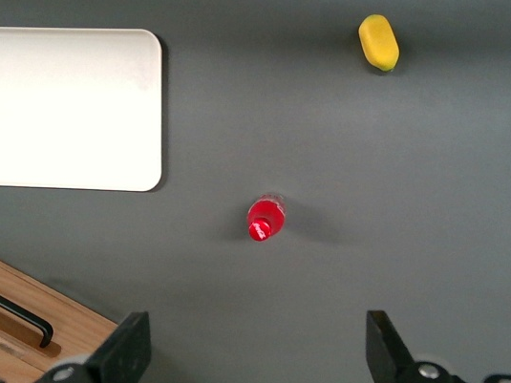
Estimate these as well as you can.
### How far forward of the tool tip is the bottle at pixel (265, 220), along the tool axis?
About 30.7cm, forward only.

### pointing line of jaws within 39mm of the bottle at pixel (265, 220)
Yes.

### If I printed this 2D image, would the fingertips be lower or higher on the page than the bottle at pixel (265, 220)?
The fingertips are lower in the 2D image.

